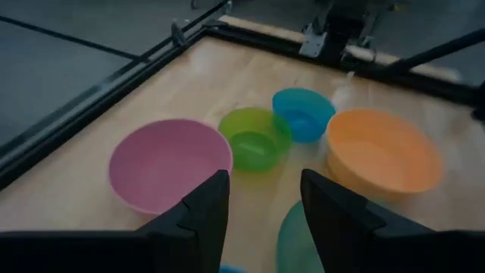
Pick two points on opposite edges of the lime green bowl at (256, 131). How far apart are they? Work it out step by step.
Physical size ≈ 11.7 cm
Edge pixels: (246, 108), (270, 168)
Apparent size = √((270 − 246)² + (168 − 108)²) = 65 px
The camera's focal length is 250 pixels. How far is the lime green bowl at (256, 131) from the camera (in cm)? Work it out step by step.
Depth = focal length × physical size ÷ apparent size = 250 × 11.7 ÷ 65 = 45.0 cm
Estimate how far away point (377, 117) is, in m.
0.440
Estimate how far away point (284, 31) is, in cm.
81.4
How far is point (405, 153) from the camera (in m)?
0.421
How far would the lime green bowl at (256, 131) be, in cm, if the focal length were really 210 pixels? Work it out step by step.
Depth = focal length × physical size ÷ apparent size = 210 × 11.7 ÷ 65 = 37.8 cm
